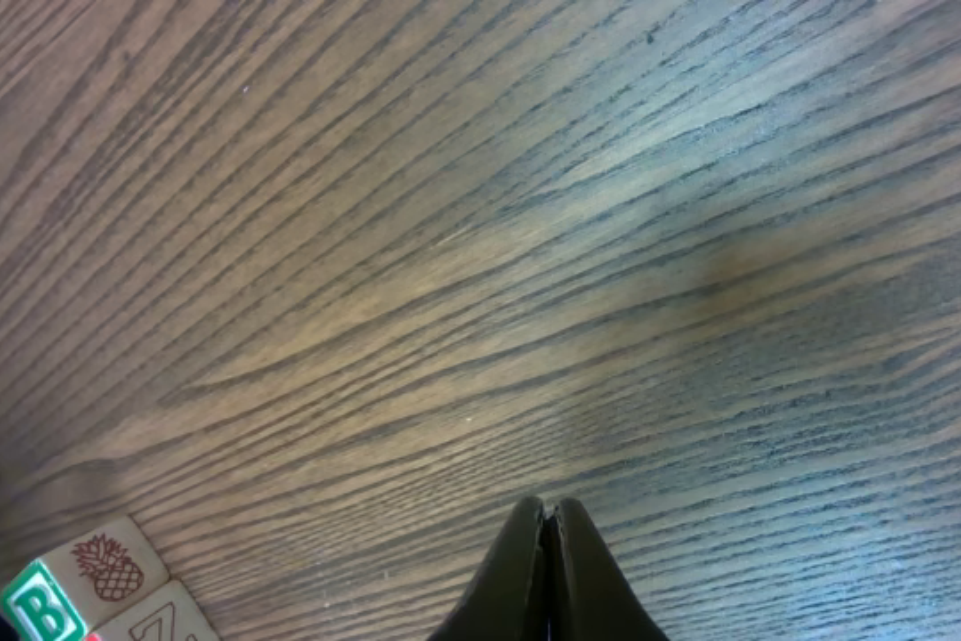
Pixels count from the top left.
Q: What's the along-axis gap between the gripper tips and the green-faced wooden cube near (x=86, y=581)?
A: Estimated 6.2cm.
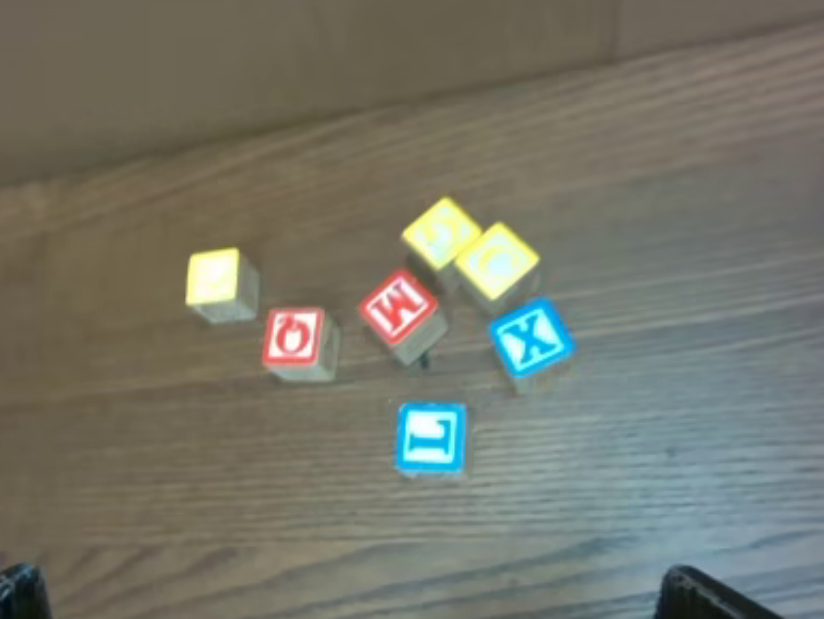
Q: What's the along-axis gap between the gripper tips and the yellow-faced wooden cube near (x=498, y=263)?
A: Estimated 24.4cm.
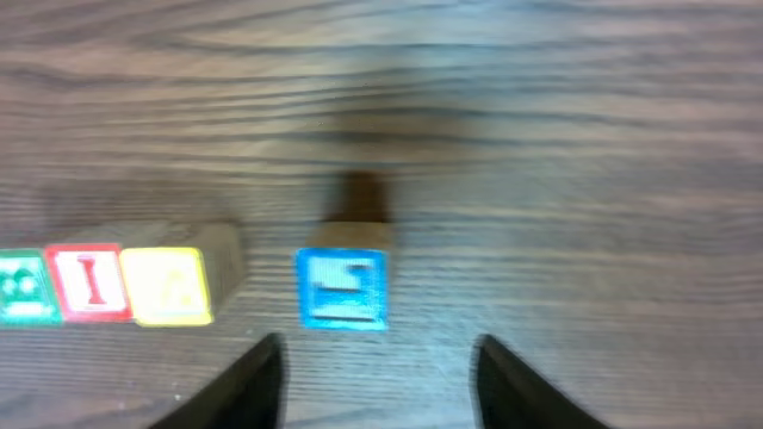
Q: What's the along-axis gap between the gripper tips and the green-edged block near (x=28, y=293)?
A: Estimated 4.4cm.
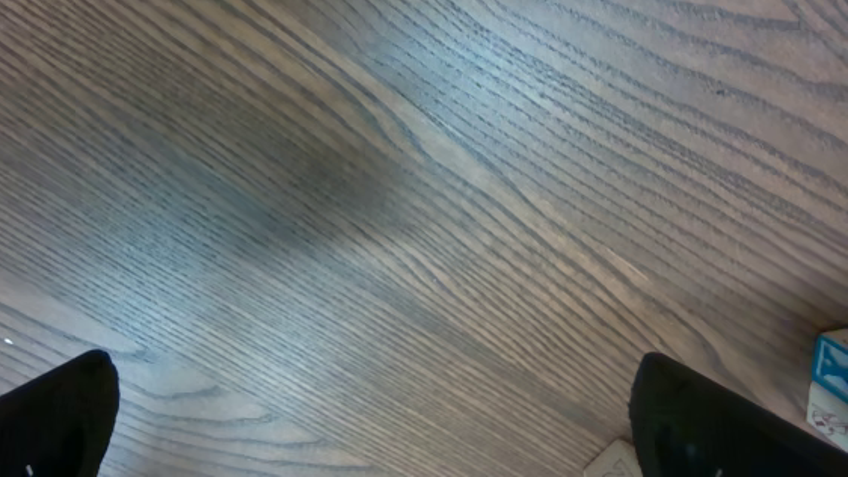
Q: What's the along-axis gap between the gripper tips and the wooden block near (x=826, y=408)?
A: Estimated 11.4cm.
